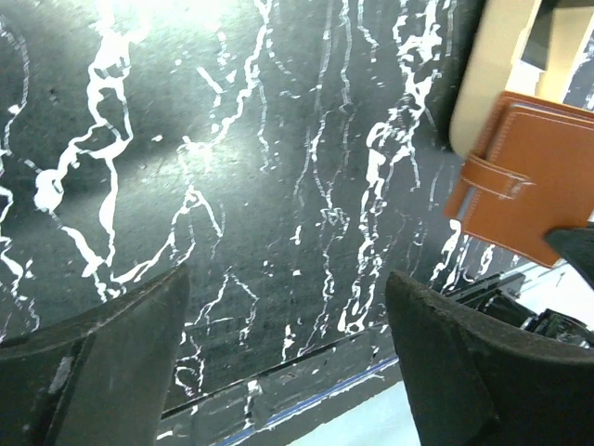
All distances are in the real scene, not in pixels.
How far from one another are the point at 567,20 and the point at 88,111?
0.39 meters

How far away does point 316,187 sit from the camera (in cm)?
26.6

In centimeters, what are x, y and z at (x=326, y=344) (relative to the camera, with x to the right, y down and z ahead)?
(3.5, 11.7, 35.9)

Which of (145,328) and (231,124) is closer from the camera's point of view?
(145,328)

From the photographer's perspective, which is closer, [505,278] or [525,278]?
[505,278]

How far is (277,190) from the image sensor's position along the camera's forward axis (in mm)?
247

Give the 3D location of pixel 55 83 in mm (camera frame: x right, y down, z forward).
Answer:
(-103, -62, 157)

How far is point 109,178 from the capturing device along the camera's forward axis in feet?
0.61

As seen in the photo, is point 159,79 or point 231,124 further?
point 231,124

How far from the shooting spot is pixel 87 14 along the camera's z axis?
0.15m

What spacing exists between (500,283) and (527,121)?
38.9cm

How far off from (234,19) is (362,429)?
1.673 ft

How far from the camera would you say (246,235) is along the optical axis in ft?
0.82

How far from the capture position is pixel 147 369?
10.6 centimetres

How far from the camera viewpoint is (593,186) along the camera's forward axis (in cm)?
22.5

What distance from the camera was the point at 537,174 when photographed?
0.24 m

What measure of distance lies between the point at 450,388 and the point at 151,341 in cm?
8.4
